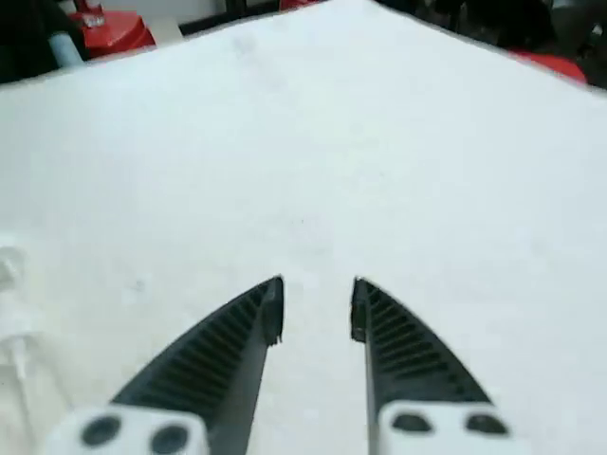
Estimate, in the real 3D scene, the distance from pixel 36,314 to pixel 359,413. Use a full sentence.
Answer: From pixel 36,314 to pixel 359,413 it is 6.9 in.
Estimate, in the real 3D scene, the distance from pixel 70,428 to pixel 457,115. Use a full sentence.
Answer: From pixel 70,428 to pixel 457,115 it is 13.6 in.
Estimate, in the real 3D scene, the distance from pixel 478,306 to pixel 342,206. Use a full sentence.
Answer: From pixel 478,306 to pixel 342,206 it is 4.0 in.
